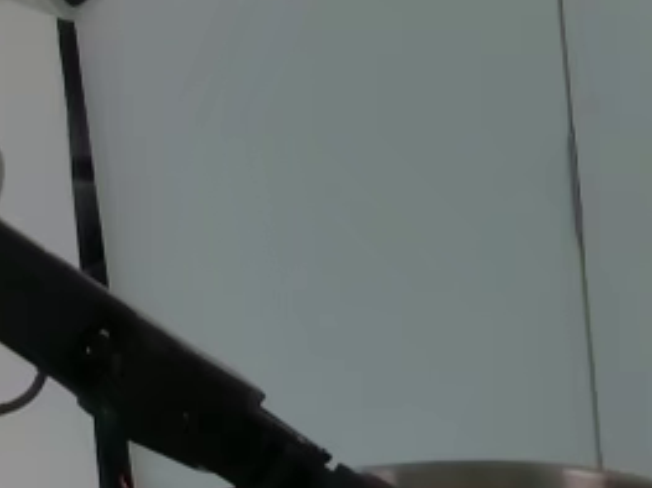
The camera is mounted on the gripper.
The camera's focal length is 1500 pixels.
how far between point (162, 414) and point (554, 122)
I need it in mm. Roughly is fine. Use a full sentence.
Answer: The real-world distance between point (162, 414) and point (554, 122) is approximately 317 millimeters.
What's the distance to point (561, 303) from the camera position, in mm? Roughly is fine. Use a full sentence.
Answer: The camera is separated from point (561, 303) by 671 millimeters.
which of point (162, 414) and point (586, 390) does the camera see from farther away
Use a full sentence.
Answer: Of the pair point (162, 414) and point (586, 390), the one farther out is point (586, 390).
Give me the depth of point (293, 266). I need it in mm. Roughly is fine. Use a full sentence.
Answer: The camera sees point (293, 266) at a depth of 821 millimeters.
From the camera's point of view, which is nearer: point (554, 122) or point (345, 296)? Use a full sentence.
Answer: In this photo, of point (554, 122) and point (345, 296), the one closer to the camera is point (554, 122).
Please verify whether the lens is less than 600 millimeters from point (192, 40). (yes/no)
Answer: No
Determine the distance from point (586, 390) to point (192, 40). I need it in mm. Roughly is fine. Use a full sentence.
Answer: A string stretched from point (586, 390) to point (192, 40) would measure 327 millimeters.
